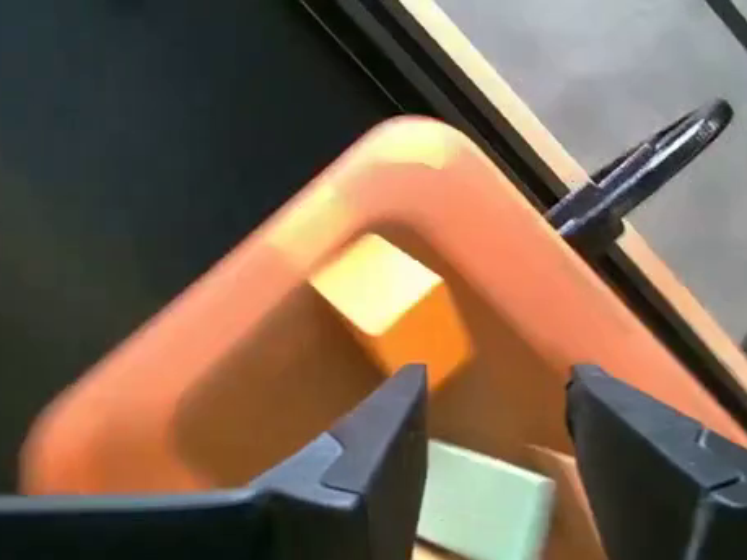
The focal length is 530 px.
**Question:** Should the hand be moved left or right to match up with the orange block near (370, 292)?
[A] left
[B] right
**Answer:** A

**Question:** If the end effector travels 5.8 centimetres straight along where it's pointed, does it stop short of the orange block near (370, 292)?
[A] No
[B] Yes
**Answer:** A

